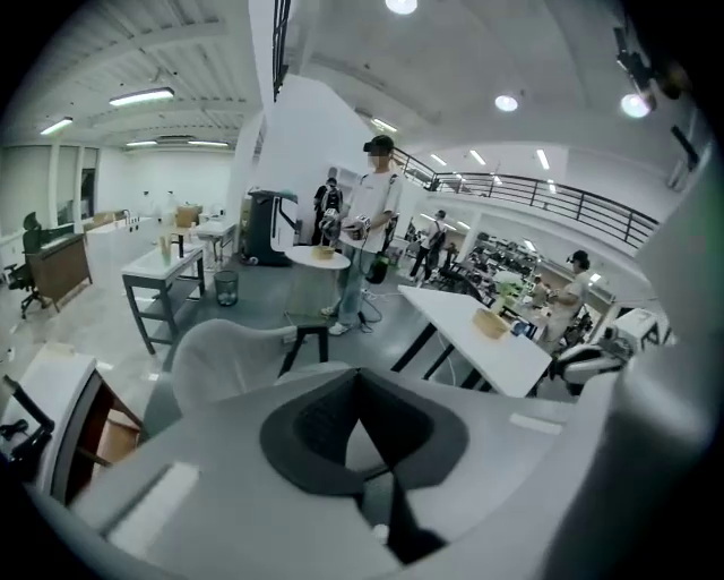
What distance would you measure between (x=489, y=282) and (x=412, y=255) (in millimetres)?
2334

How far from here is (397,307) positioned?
2.34m

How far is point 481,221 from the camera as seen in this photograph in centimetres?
427.8

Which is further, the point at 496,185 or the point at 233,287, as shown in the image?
the point at 496,185

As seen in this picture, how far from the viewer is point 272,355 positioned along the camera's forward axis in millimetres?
503

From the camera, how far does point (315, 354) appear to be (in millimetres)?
1231

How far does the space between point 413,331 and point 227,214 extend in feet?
10.06

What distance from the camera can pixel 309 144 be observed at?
267.3 cm

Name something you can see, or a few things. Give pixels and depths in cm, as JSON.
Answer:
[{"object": "person", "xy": [368, 228], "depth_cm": 113.5}, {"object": "chair", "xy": [227, 352], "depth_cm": 35.0}, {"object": "round table", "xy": [317, 264], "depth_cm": 107.9}]

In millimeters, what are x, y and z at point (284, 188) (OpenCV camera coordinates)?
(-1386, -1882, 2848)

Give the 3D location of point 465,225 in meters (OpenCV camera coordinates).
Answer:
(3.401, -1.932, 4.684)

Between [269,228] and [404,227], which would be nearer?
[269,228]

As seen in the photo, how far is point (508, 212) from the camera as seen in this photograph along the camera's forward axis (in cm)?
349.9

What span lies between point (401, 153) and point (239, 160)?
17.074 feet

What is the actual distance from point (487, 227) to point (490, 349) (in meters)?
5.28

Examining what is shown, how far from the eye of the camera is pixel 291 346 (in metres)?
0.56

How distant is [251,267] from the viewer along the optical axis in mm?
2183

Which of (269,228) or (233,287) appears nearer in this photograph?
(233,287)
